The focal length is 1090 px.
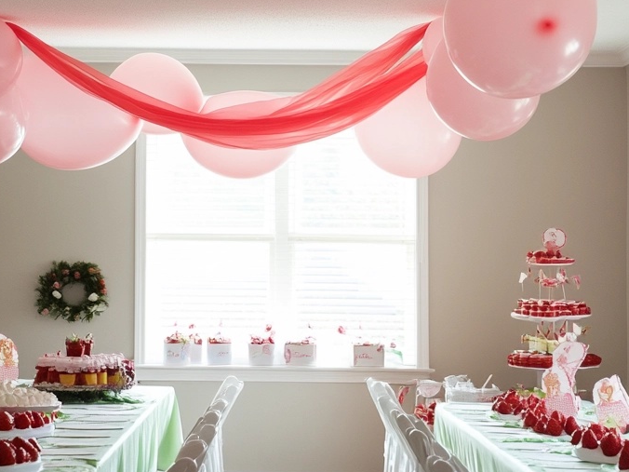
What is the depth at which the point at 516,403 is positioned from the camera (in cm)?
489

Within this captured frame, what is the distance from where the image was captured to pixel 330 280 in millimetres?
6977

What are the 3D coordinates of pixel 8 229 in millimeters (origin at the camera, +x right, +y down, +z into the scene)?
(-1940, -41, 6848)

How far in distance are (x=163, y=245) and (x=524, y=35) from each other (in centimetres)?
419

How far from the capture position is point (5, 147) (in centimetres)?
443

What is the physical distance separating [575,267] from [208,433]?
3.58 meters

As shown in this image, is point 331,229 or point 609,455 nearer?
point 609,455

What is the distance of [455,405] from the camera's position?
5357mm

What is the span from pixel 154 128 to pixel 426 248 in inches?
89.3

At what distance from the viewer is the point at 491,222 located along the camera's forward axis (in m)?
6.90

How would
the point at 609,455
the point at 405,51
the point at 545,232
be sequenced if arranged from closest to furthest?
the point at 609,455
the point at 405,51
the point at 545,232

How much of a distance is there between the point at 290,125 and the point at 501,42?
1.42 meters

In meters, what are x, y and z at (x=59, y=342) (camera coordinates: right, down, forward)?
(-1.61, 0.67, 6.82)

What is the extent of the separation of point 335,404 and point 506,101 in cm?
333

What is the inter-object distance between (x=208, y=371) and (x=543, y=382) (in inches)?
102

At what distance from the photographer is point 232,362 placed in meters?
6.85

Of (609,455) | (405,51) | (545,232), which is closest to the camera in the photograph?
(609,455)

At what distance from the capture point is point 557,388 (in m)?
4.64

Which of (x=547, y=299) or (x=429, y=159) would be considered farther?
(x=547, y=299)

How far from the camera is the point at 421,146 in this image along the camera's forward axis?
4808 mm

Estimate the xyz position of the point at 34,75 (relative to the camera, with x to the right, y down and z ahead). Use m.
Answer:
(-1.21, -0.69, 4.65)

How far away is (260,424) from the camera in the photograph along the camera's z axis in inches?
269

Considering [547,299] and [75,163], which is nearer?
[75,163]
